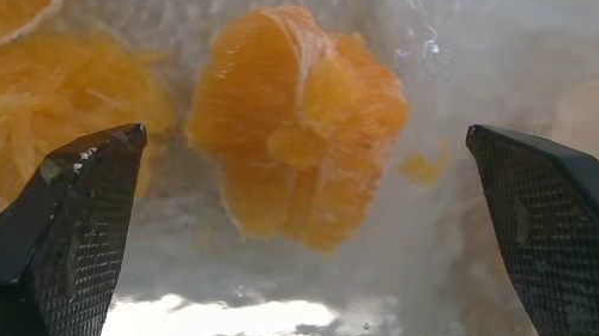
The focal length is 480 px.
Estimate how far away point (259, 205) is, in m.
0.106
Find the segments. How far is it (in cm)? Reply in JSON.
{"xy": [296, 126], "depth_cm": 9.7}
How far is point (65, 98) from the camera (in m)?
0.103
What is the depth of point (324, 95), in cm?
9.3
